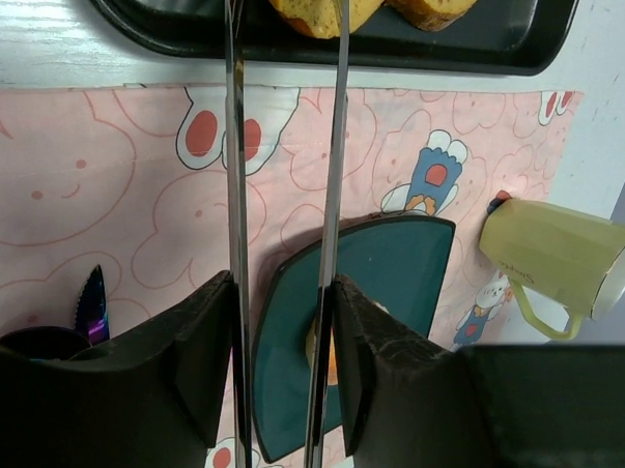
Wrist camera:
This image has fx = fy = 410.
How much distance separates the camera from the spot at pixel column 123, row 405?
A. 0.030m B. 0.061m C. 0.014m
B

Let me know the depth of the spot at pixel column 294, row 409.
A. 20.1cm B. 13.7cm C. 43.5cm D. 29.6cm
D

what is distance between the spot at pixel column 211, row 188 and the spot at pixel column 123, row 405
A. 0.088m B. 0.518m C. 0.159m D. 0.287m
C

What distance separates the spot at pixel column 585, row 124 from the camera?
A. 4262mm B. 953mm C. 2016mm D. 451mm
D

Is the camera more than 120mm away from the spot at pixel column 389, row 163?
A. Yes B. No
A

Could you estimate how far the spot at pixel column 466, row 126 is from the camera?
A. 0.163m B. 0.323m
B

